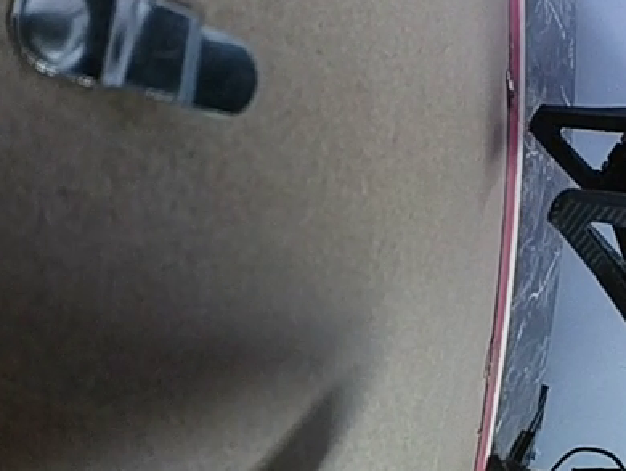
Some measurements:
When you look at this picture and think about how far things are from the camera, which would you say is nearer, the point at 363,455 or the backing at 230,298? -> the backing at 230,298
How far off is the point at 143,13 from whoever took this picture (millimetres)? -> 80 millimetres
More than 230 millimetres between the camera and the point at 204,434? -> no
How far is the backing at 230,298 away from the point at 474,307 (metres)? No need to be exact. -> 0.20 metres
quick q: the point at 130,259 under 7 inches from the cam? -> yes
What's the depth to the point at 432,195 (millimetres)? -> 203 millimetres
